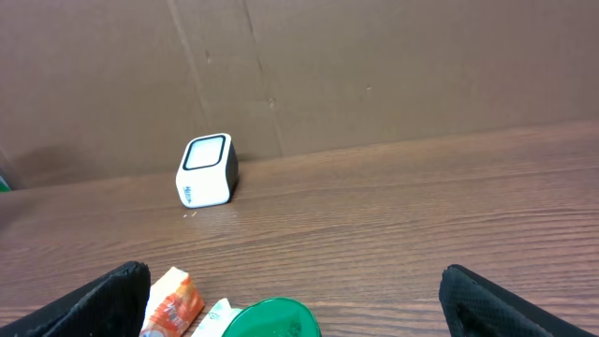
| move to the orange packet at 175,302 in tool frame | 117mm left, 167mm down, 137mm forward. |
